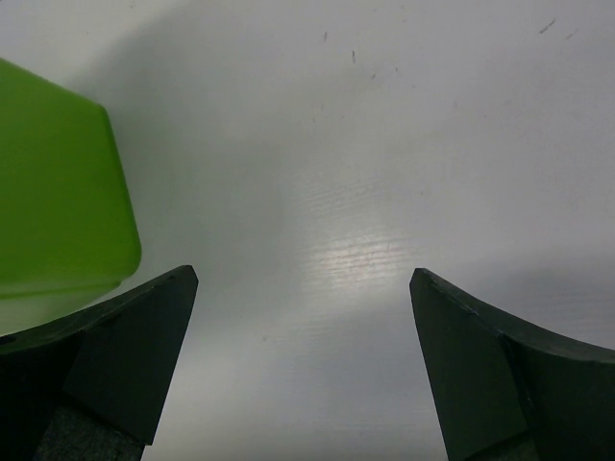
The distance from the camera to the spot at pixel (530,114) is 27.1 cm.
The front-to-back separation from the spot at pixel (463,181) back to the spot at pixel (264,333) is 6.0 cm.
Comparing the spot at pixel (135,214) and the spot at pixel (283,268), the more distant object is the spot at pixel (135,214).
The spot at pixel (344,438) and the spot at pixel (454,301) differ in depth, and the closer of them is the spot at pixel (454,301).
Measured in 3D, the distance from the spot at pixel (530,114) to the spot at pixel (264,333) is 28.1 cm.
The vector from the spot at pixel (344,438) to the spot at pixel (135,214) has a length of 31.8 cm.
